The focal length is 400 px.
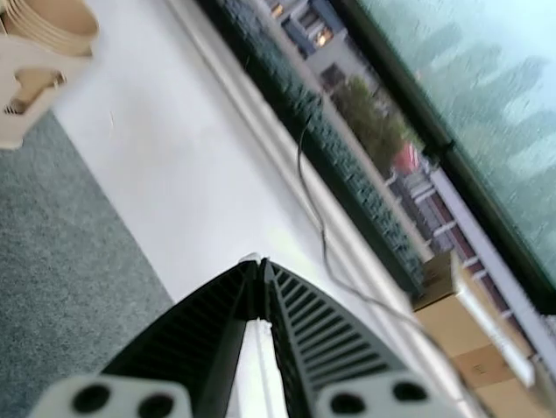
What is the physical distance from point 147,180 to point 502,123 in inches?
45.26

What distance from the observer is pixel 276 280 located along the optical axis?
120mm

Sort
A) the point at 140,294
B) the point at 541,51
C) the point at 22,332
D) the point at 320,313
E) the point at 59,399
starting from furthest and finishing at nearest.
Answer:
1. the point at 541,51
2. the point at 140,294
3. the point at 22,332
4. the point at 320,313
5. the point at 59,399

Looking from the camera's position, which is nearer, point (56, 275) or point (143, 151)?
point (56, 275)

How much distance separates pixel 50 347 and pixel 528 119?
1.375 metres

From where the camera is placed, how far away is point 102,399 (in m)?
0.072

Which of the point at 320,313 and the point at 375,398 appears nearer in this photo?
the point at 375,398

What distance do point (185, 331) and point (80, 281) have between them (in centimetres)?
39.7

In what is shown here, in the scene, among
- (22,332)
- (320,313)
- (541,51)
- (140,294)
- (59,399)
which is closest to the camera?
(59,399)

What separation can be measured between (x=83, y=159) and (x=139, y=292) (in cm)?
18.9

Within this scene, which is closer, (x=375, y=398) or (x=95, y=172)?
(x=375, y=398)

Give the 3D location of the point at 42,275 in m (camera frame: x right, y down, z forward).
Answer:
(-0.242, 0.068, 0.407)

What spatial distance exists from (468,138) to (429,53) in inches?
11.85

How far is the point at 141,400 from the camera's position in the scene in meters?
0.071

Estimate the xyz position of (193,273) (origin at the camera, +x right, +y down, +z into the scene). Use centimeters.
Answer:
(-11.8, 9.1, 55.9)

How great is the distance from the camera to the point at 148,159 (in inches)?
23.49

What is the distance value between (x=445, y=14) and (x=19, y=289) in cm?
130.7

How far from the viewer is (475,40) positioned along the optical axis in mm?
1223

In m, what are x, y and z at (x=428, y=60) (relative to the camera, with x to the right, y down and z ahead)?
(0.476, -0.471, 1.270)

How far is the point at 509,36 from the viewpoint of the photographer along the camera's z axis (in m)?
1.194

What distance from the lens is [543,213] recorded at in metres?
1.264

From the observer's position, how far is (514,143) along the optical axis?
1.268 m

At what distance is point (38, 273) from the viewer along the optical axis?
0.405 metres
